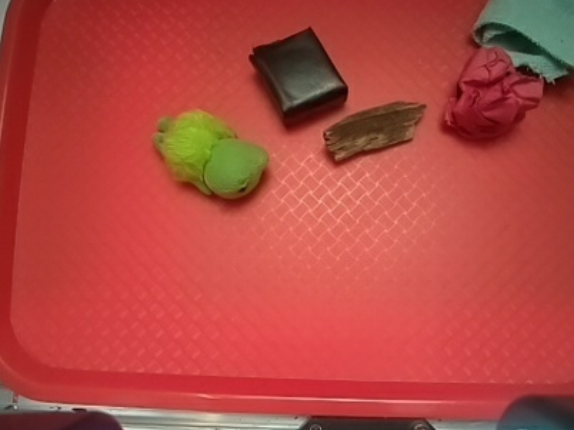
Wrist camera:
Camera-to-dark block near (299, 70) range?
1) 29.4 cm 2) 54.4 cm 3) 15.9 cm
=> 1
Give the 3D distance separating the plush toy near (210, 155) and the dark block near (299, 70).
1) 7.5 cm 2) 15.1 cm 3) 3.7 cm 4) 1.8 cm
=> 1
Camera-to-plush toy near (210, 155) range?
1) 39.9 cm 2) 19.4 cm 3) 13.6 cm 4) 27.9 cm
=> 4
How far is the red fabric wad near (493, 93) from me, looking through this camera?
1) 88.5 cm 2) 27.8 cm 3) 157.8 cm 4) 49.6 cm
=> 2
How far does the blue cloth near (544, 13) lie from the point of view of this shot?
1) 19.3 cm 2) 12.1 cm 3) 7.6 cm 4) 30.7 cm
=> 4
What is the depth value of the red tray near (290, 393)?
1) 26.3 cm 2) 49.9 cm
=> 1
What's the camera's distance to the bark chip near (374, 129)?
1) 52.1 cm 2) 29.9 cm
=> 2
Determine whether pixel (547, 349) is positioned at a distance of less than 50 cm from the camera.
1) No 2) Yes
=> 2
